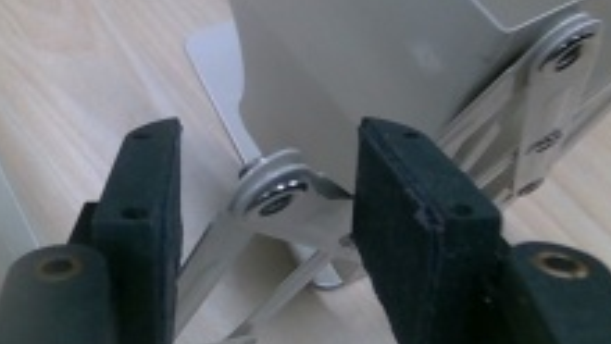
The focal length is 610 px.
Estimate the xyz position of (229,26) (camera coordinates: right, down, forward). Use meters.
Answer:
(-0.038, -0.071, 0.288)

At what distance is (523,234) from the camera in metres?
0.258

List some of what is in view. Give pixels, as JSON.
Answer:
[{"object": "linkage rivet", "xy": [273, 184]}]

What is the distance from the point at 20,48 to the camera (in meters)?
0.266

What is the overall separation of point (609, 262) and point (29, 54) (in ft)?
0.861

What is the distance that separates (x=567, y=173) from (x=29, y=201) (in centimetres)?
22.6

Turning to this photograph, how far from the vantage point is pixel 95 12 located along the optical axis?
0.282 metres

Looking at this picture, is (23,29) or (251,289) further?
(23,29)

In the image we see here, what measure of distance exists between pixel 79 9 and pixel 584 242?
0.246 metres

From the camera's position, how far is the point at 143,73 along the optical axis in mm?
269

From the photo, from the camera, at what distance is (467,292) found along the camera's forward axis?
3.27 inches

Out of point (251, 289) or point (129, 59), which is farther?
point (129, 59)

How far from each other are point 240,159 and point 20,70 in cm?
11.1

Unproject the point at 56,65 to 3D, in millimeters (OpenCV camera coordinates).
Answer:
(-115, -50, 265)

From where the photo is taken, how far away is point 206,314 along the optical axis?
22.3 cm

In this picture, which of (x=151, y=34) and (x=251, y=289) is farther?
(x=151, y=34)

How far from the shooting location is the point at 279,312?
228 millimetres

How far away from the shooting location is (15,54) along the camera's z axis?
0.869 ft
